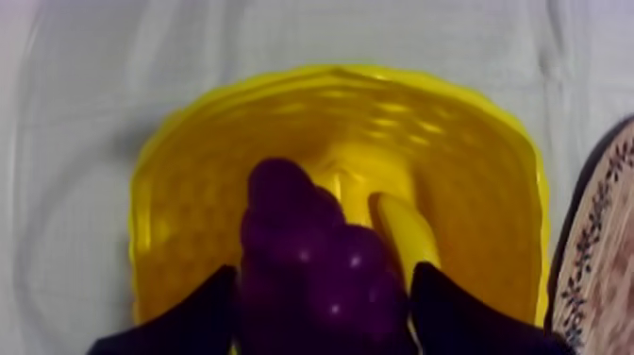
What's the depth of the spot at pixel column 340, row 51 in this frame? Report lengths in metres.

About 0.271 m.

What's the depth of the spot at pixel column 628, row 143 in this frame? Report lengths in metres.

About 0.232 m.

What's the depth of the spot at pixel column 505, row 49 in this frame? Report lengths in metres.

About 0.257 m.

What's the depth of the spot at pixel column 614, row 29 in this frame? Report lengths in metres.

About 0.239 m.

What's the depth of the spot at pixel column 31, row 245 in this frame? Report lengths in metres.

About 0.298 m.

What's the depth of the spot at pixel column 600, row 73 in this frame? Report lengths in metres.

About 0.242 m.

